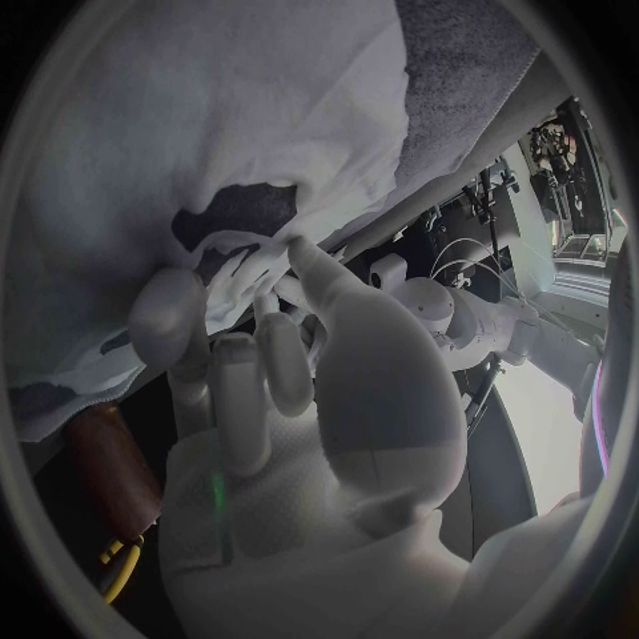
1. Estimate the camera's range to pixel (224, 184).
4.1 cm
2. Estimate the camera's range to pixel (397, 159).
8.2 cm
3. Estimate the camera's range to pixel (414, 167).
10.5 cm
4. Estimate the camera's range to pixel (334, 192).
8.7 cm
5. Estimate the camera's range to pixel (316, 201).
8.5 cm
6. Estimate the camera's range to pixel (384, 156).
7.4 cm
